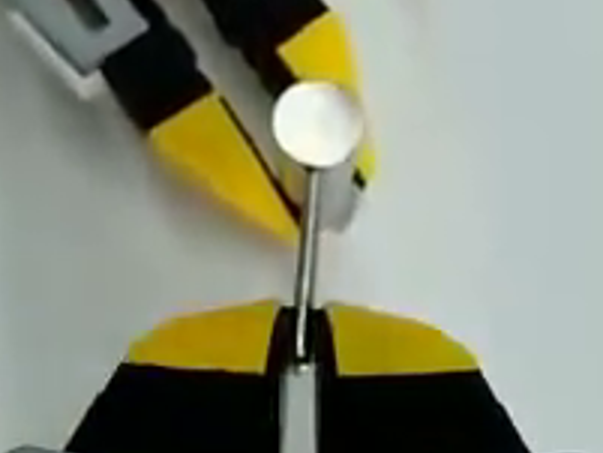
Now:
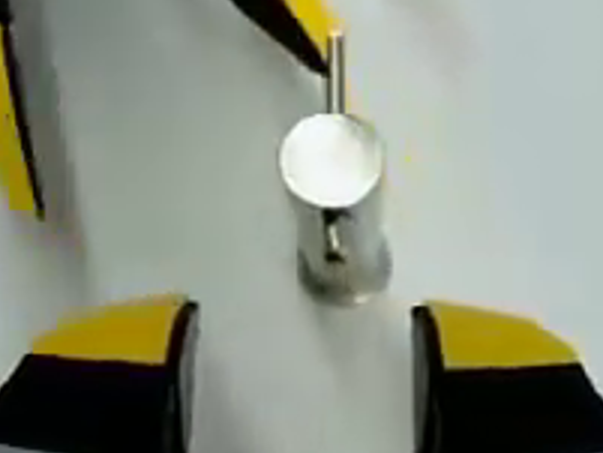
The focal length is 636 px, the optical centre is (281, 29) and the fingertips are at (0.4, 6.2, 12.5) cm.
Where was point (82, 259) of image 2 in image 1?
[81, 177]
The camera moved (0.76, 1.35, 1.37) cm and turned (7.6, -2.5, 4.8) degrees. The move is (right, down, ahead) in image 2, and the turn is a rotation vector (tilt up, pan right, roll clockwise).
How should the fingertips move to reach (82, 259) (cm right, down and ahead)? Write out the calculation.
Same point in image 1: (81, 177)
Lens distortion: too large to triangulate
Depth by eye ≈ 17.2 cm
Right of the camera ≈ -5.9 cm
Down from the camera ≈ 6.8 cm
Offset = (right, down, depth) − fingertips = (-5.9, 6.8, 17.2) − (0.4, 6.2, 12.5) = (-6.3, 0.6, 4.7) cm
Would closing now pinch that exact spot? no
